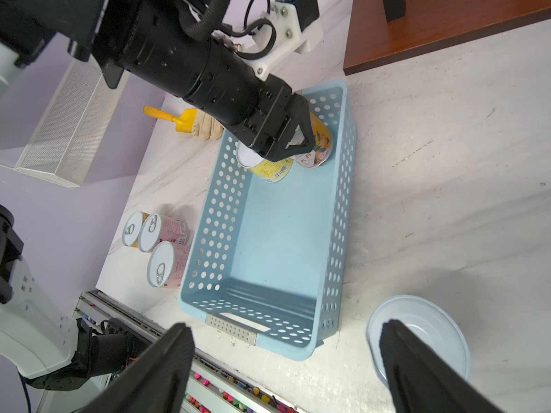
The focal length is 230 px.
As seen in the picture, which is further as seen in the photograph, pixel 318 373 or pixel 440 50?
pixel 440 50

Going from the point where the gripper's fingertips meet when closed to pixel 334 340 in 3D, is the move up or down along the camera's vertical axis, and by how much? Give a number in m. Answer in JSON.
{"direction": "down", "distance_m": 0.100}

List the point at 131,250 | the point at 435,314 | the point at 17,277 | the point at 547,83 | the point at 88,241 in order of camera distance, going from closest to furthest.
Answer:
1. the point at 435,314
2. the point at 547,83
3. the point at 17,277
4. the point at 131,250
5. the point at 88,241

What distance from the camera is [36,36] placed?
130 mm

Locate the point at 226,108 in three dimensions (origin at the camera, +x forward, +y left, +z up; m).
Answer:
(0.210, 0.044, 0.083)

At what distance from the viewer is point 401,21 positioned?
34.1cm

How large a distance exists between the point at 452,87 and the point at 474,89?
0.024 metres

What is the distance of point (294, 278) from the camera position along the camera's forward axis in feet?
1.078

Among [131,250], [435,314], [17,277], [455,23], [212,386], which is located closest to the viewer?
[435,314]

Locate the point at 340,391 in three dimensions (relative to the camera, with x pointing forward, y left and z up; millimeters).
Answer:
(259, -73, -192)

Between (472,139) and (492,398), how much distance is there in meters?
0.238

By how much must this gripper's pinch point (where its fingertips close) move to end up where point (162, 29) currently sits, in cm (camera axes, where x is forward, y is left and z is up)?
(5.7, 7.9, 15.7)

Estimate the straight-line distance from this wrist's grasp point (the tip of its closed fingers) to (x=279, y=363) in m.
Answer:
0.255

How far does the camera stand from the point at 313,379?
0.279 metres

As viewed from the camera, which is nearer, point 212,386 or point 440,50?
point 440,50

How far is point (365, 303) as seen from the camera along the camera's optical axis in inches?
10.63

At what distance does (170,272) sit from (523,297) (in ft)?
1.445

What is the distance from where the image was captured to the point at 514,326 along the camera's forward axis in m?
0.199

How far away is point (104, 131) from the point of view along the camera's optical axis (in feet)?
1.952

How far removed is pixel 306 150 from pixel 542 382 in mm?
286

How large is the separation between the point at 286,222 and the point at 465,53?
319 millimetres

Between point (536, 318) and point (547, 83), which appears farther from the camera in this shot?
point (547, 83)

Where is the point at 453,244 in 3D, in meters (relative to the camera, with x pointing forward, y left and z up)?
(0.240, -0.189, -0.038)

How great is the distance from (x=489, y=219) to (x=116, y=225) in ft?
2.883

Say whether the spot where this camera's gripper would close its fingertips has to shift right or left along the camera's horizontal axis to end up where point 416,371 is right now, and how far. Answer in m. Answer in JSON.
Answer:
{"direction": "right", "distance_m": 0.039}

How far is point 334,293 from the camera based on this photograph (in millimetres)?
258

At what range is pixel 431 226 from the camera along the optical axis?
25.5 cm
